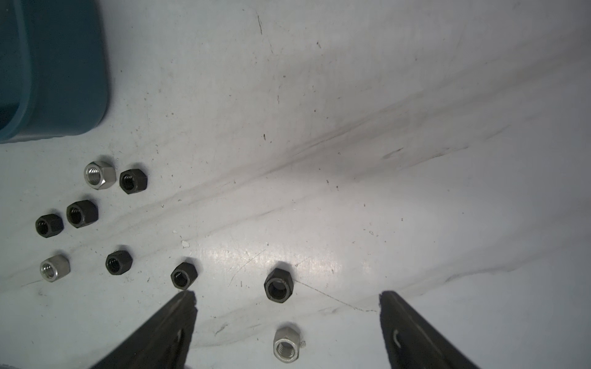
When the black nut at (280, 282) and the shiny silver nut at (54, 268) are slid together sideways, which edge of the shiny silver nut at (54, 268) makes contact, right or left? Return JSON.
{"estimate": "right"}
If a wipe transition reveals the image starting from the right edge, is the gripper revealed before or after the shiny silver nut at (54, 268)? Return JSON.
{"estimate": "before"}
